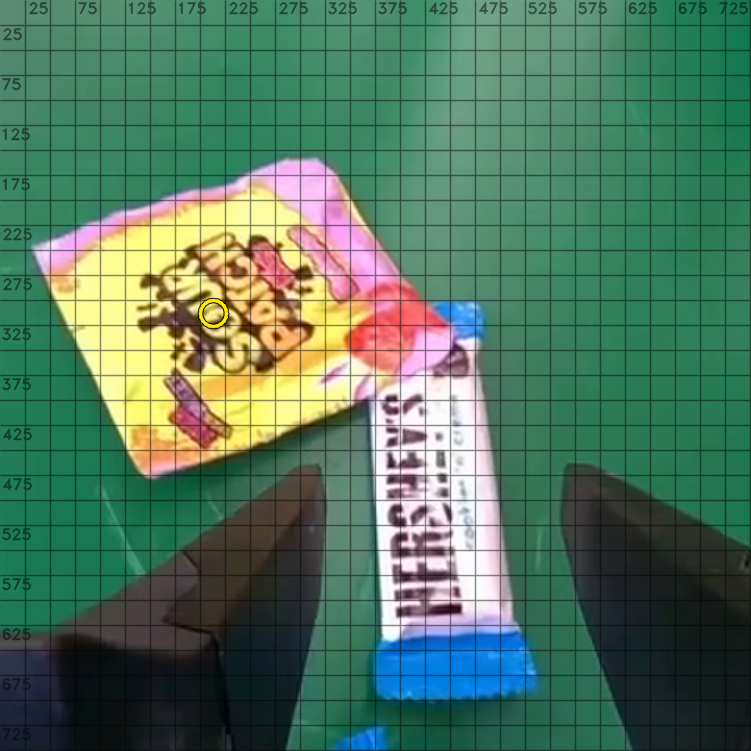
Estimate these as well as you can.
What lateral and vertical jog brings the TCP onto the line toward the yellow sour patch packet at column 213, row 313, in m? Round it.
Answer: You'd go 0.05 meters left and 0.02 meters up.
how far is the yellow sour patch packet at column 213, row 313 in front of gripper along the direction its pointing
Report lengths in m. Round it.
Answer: Roughly 0.06 meters.
